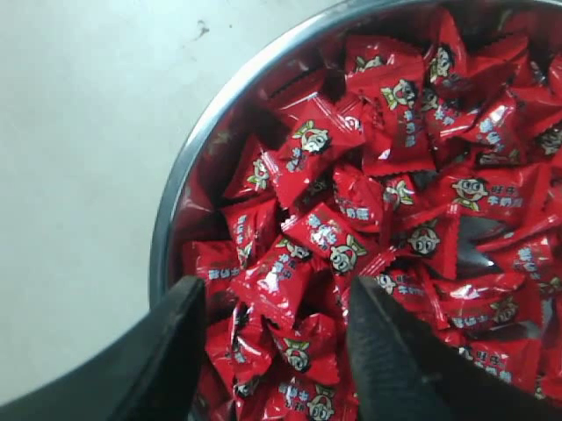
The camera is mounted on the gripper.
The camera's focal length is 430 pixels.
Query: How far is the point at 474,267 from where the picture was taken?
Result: 181 millimetres
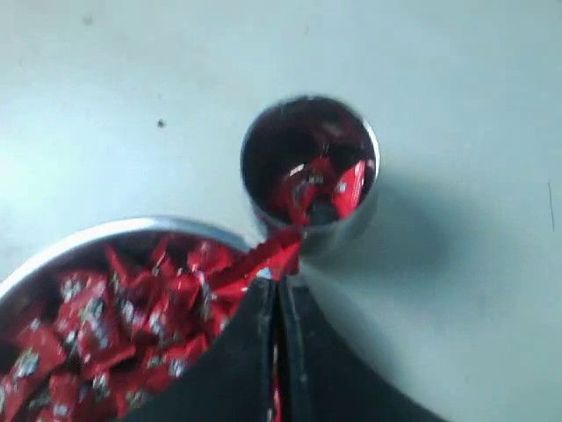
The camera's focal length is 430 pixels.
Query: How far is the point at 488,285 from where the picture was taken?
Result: 247 millimetres
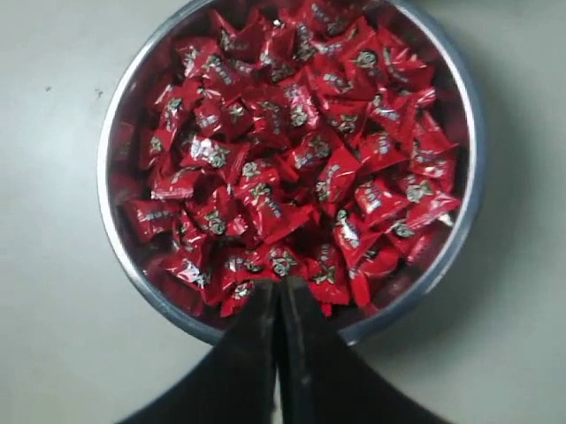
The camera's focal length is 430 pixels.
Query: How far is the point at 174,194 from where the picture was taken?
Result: 261 millimetres
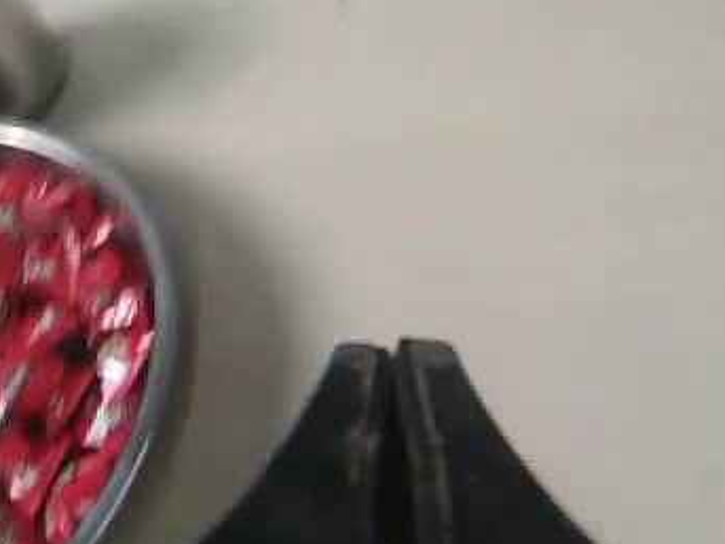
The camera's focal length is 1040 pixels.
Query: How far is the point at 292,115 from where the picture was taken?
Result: 440 millimetres
